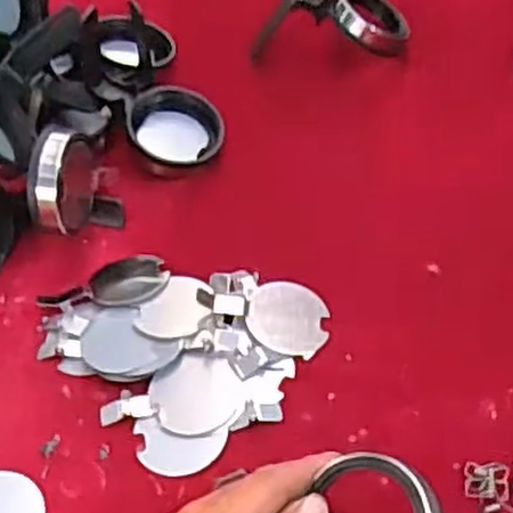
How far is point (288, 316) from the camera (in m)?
0.509
